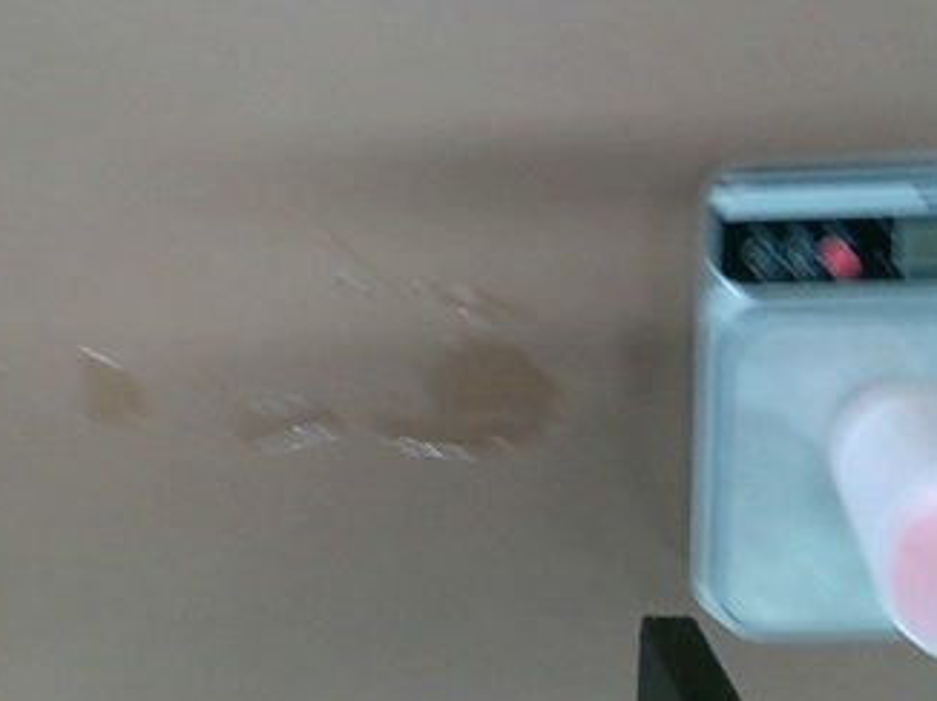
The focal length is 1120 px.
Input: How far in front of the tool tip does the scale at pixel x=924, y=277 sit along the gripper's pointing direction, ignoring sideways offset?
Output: About 27.6 cm.
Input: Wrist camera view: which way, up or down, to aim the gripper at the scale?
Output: Up, in the camera frame.
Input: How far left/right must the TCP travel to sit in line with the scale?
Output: For the scale: 22.2 cm right.
